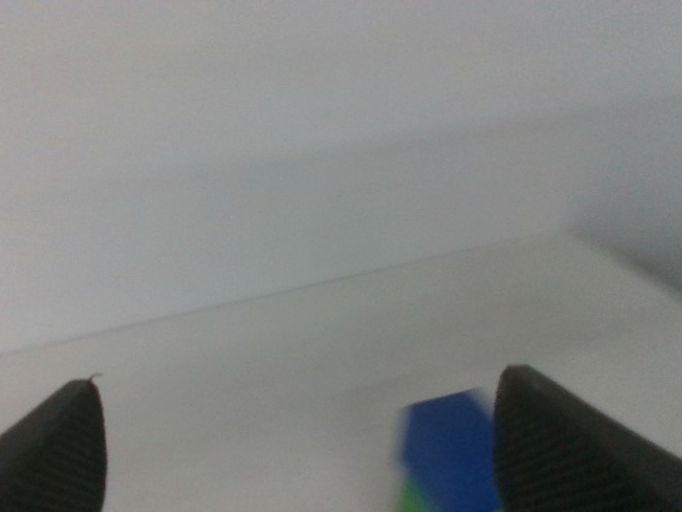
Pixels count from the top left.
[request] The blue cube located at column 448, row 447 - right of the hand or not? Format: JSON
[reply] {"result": true}
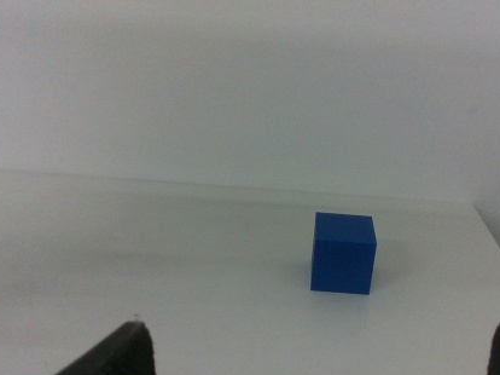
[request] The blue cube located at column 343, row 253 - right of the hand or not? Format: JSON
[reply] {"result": true}
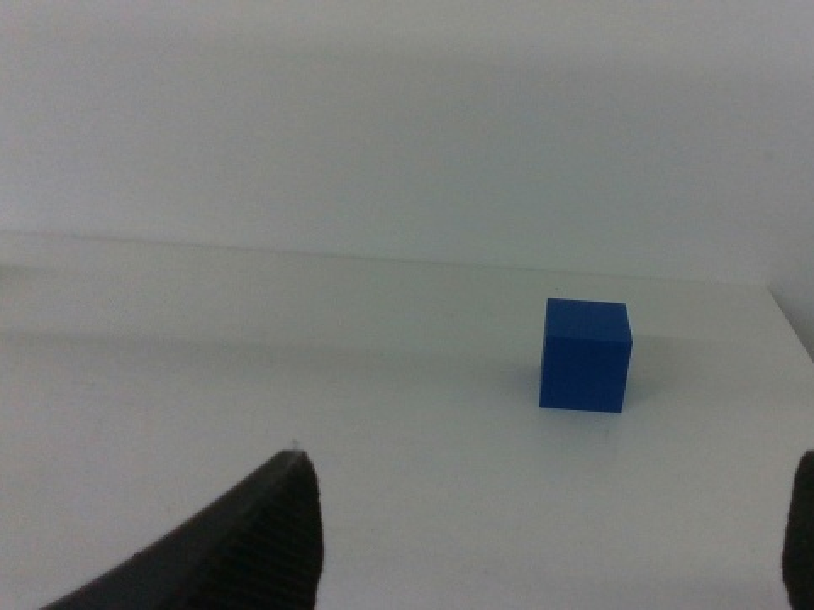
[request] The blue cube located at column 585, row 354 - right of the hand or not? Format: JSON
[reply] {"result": true}
